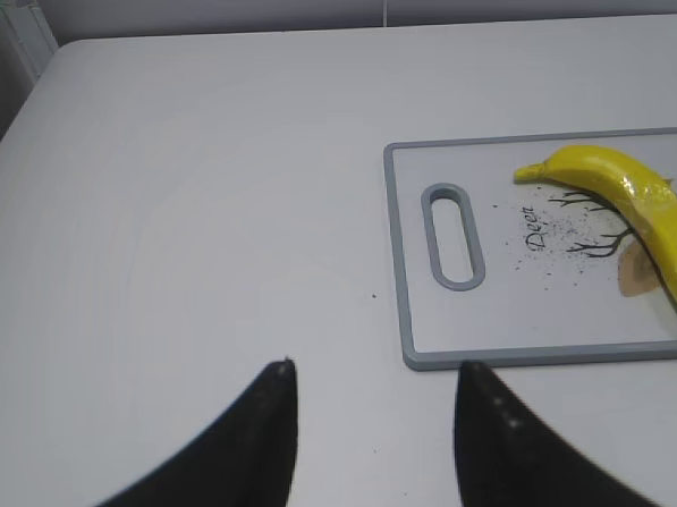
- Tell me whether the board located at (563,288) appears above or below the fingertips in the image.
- In the image, the board located at (563,288) is above the fingertips.
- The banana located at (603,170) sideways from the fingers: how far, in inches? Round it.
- About 7 inches to the right.
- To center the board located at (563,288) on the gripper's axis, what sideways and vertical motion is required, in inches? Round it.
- Go 5 inches to the right and 4 inches down.
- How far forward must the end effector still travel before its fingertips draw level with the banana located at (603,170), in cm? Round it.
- The banana located at (603,170) is 34 centimeters ahead.
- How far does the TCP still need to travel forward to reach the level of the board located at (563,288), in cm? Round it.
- 27 centimeters ahead.
